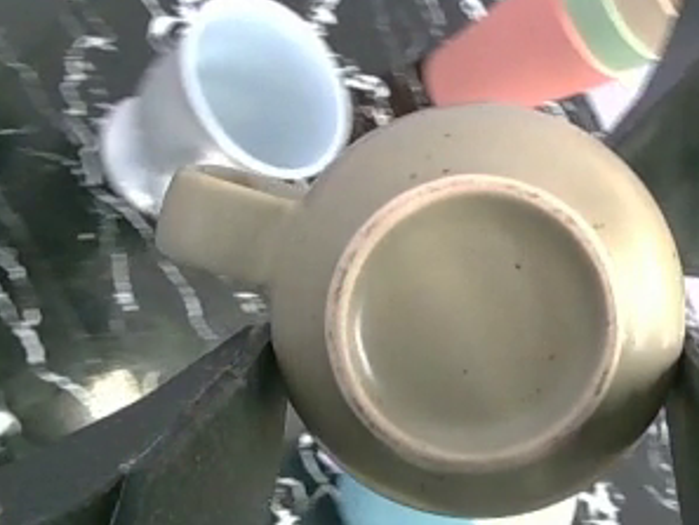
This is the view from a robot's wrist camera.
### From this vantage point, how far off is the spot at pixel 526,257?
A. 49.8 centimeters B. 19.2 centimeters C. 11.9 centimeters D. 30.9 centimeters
C

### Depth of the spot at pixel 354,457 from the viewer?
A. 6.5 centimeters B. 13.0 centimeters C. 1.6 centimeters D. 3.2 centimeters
B

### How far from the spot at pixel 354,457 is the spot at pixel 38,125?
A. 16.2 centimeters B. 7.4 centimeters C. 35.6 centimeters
C

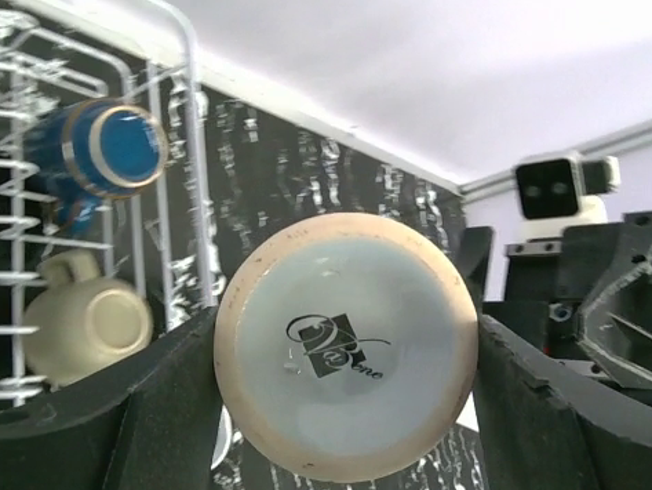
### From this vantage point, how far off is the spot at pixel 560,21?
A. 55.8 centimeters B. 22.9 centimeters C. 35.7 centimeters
A

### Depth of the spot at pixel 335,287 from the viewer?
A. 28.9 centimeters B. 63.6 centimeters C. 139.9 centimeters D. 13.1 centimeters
D

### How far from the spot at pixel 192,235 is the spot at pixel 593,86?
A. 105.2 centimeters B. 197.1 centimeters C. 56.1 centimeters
C

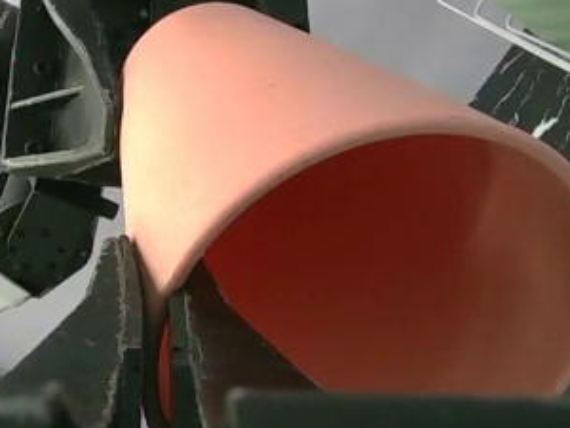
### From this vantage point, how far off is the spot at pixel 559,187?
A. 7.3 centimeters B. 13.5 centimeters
B

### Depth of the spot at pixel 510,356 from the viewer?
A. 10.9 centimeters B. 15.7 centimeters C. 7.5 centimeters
B

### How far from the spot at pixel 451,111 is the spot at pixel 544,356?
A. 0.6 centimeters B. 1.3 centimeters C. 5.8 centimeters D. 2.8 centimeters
C

